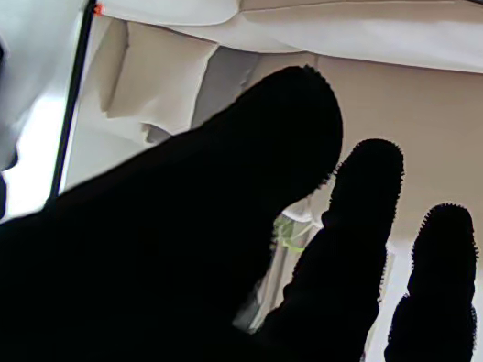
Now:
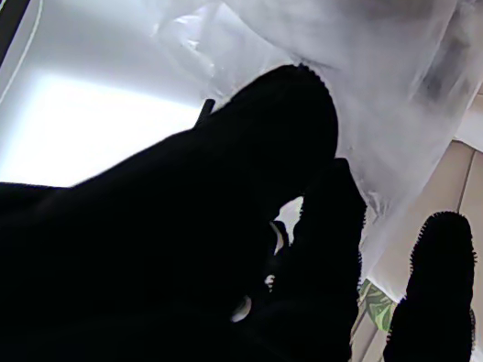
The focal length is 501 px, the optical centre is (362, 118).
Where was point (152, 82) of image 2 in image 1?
hidden
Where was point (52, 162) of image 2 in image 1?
out of view
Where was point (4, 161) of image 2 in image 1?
out of view
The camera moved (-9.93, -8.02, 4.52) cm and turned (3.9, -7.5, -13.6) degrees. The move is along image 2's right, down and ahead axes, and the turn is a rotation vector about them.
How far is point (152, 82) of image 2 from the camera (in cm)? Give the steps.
In image 1: hidden, so can't triangulate
Depth by eye ≈ 101.6 cm
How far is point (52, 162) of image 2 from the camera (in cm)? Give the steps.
In image 1: out of view, so can't triangulate
Depth by eye ≈ 97.7 cm
